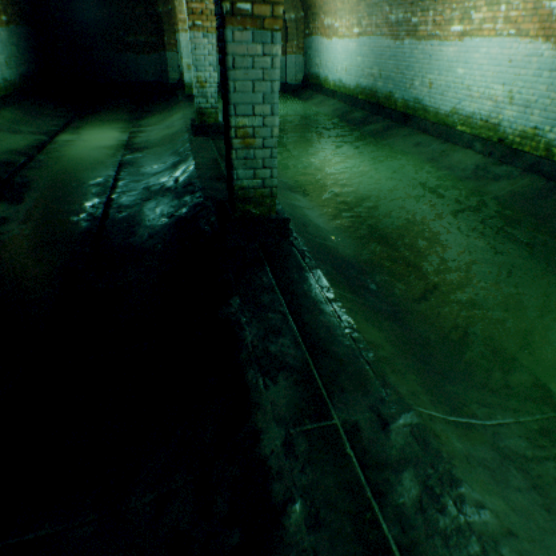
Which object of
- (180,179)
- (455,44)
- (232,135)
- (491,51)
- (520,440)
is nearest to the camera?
(520,440)

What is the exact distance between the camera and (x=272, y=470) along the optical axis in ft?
6.53

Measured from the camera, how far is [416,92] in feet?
30.9

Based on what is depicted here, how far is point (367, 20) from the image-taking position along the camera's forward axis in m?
11.2

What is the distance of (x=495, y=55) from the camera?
6955 millimetres

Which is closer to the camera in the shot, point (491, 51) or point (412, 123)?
point (491, 51)

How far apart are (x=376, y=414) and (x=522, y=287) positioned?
294 centimetres

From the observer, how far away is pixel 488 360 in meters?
3.14

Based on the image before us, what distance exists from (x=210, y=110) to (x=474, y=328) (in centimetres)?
660

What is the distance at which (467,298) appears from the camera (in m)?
4.15

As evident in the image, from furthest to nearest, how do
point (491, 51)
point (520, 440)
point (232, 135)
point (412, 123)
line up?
1. point (412, 123)
2. point (491, 51)
3. point (232, 135)
4. point (520, 440)

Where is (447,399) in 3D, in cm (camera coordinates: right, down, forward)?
(105, 74, 263)

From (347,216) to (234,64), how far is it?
276 centimetres

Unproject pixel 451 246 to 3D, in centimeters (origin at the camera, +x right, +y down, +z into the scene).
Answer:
(215, -41, 518)

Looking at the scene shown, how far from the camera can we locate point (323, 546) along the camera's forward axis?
1.71 m

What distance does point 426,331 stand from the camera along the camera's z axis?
338 centimetres

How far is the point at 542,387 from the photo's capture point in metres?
2.92

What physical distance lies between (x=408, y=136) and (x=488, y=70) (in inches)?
90.4

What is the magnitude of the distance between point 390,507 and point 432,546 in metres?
0.20

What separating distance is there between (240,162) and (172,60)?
1471 centimetres

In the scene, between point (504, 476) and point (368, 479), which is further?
point (504, 476)

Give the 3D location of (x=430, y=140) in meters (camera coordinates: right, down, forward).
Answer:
(3.19, -2.90, 8.65)

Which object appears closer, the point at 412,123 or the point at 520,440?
the point at 520,440
